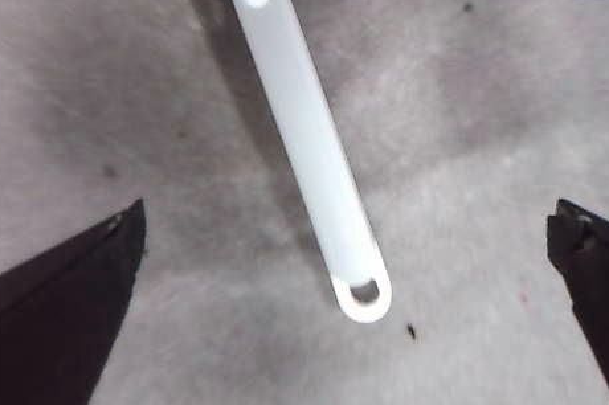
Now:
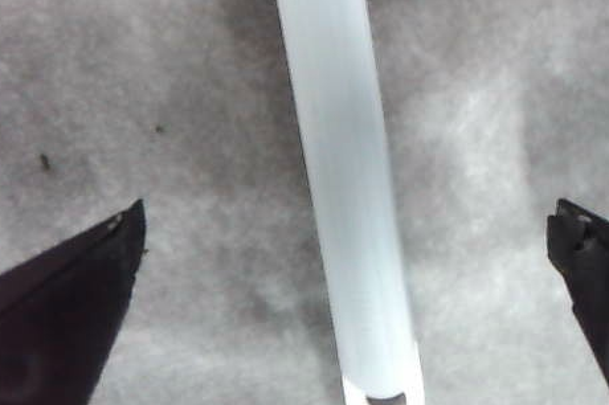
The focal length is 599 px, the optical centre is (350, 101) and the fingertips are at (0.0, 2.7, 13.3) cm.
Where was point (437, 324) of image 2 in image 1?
[391, 234]
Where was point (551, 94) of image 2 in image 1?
[433, 65]
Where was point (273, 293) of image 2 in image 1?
[275, 232]
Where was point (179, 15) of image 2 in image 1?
[183, 58]
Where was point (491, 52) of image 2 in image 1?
[389, 46]
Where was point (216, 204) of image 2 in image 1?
[227, 178]
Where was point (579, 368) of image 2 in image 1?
[495, 248]
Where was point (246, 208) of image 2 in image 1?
[248, 177]
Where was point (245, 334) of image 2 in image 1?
[260, 264]
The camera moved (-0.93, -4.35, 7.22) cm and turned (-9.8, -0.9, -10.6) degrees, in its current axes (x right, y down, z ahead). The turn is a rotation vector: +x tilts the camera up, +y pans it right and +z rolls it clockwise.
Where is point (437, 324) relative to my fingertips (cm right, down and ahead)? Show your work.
Same point in image 1: (391, 234)
Lens distortion: small
Corrected for the turn = (391, 234) rotated by (9.8, 0.9, 10.6) degrees = (384, 136)
Shift in y = 136 - 324 = -188 px
Pixels from centre = 136 - 101 = 35 px
Depth = (focal length · move down - pixels from centre · move ahead) / shift = (599 · (-4.35) - 35 · 7.22) / (-188) = (-2605.65 - 252.7) / (-188) = -2858.35 / (-188) = 15.2 cm
Right of the camera = (x - centre x) · depth / focal length = (437 - 350) · 15.2 / 599 = 2.2 cm
Down from the camera = (y - centre y) · depth / focal length = (324 - 101) · 15.2 / 599 = 5.7 cm
Offset = (right, down, depth) - fingertips = (2.2, 5.7, 15.2) - (0.0, 2.7, 13.3) = (2.2, 3.0, 1.9) cm
Between the fingers? no
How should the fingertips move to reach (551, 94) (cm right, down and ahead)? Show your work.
Same point in image 1: (433, 65)
Lens distortion: small
Corrected for the turn = (433, 65) rotated by (9.8, 0.9, 10.6) degrees = (460, -22)
Shift in y = -22 - 94 = -116 px
Pixels from centre = -22 - 101 = -123 px
Depth = (focal length · move down - pixels from centre · move ahead) / shift = (599 · (-4.35) - (-123) · 7.22) / (-116) = (-2605.65 - (-888.06)) / (-116) = -1717.59 / (-116) = 14.8 cm
Right of the camera = (x - centre x) · depth / focal length = (551 - 350) · 14.8 / 599 = 5.0 cm
Down from the camera = (y - centre y) · depth / focal length = (94 - 101) · 14.8 / 599 = -0.2 cm
Offset = (right, down, depth) - fingertips = (5.0, -0.2, 14.8) - (0.0, 2.7, 13.3) = (5.0, -2.9, 1.5) cm
Between the fingers? no
